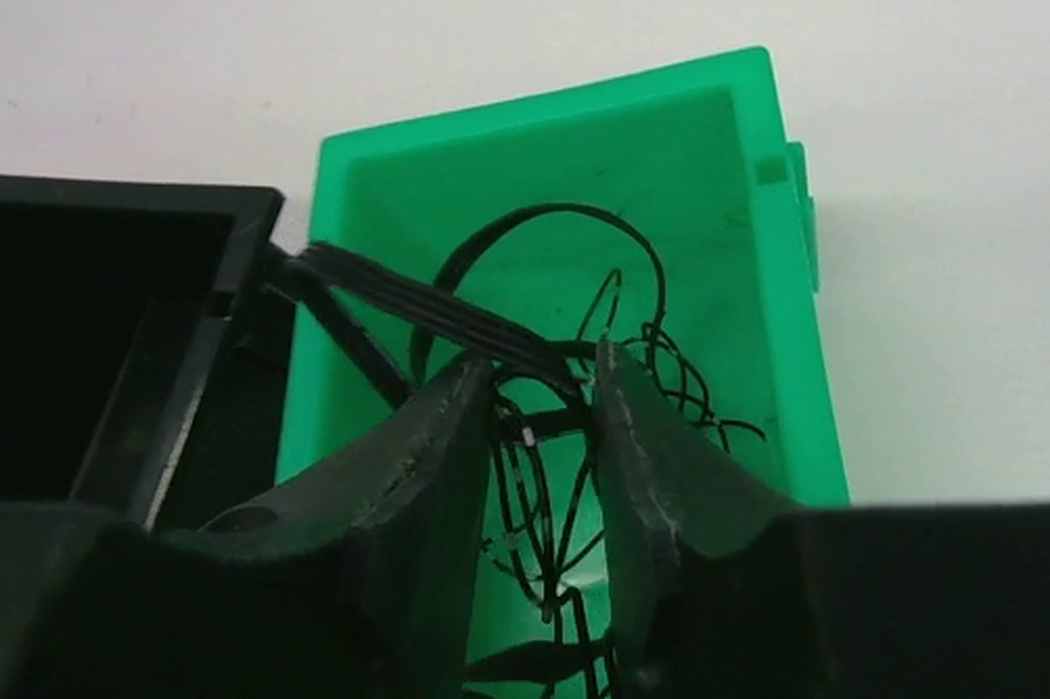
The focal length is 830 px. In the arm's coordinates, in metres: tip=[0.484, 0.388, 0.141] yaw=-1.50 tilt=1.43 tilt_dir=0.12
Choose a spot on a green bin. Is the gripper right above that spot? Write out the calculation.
Green bin: pixel (526, 160)
Where the gripper would land: (542, 365)
Gap right in the picture ≈ -0.017 m
Gap up in the picture ≈ 0.073 m
Picture right, in the arm's axes = (cos(yaw), sin(yaw)) = (cos(-1.50), sin(-1.50)) = (0.071, -0.997)
Picture up, in the arm's axes = (-sin(yaw), cos(yaw)) = (0.997, 0.071)
Move = gap right × picture right + gap up × picture up = -0.017 × (0.071, -0.997) + 0.073 × (0.997, 0.071) = (0.072, 0.022) m
Target = tip + move = (0.484, 0.388) + (0.072, 0.022) = (0.556, 0.410) m
Distance to move = √(0.072² + 0.022²) = 0.075 m
Lined up (within 0.02 m)? 0.075 ≥ 0.02, so no
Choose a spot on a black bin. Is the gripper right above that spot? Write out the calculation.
Black bin: pixel (44, 358)
Where the gripper would land: (542, 365)
Gap right in the picture ≈ -0.201 m
Gap up in the picture ≈ 0.055 m
Picture right, in the arm's axes = (cos(yaw), sin(yaw)) = (cos(-1.50), sin(-1.50)) = (0.071, -0.997)
Picture up, in the arm's axes = (-sin(yaw), cos(yaw)) = (0.997, 0.071)
Move = gap right × picture right + gap up × picture up = -0.201 × (0.071, -0.997) + 0.055 × (0.997, 0.071) = (0.041, 0.204) m
Target = tip + move = (0.484, 0.388) + (0.041, 0.204) = (0.525, 0.592) m
Distance to move = √(0.041² + 0.204²) = 0.208 m
Lined up (within 0.02 m)? 0.208 ≥ 0.02, so no
